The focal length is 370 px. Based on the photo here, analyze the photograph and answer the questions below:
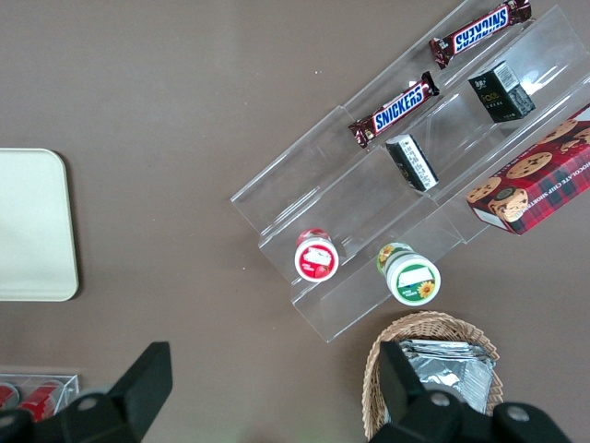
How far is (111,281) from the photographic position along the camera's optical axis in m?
0.611

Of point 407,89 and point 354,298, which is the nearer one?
point 407,89

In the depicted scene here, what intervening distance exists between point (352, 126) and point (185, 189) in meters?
0.277

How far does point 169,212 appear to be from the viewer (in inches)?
23.14

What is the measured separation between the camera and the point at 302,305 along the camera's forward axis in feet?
1.904

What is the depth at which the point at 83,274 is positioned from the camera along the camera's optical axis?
0.607 meters

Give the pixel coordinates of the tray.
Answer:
(37, 222)

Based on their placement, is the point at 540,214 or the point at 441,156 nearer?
the point at 540,214

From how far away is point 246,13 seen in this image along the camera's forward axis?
1.745ft

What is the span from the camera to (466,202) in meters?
0.500

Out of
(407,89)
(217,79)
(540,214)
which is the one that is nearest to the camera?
(540,214)

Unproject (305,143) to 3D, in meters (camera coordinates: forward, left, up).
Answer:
(0.568, -0.008, 0.117)

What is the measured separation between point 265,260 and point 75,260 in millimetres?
309

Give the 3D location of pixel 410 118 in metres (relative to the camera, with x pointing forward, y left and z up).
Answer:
(0.552, -0.166, 0.151)

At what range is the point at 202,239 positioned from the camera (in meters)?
0.597

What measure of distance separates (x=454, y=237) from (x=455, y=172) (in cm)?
10.8

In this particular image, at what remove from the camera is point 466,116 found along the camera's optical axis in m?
0.563

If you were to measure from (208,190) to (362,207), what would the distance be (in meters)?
0.249
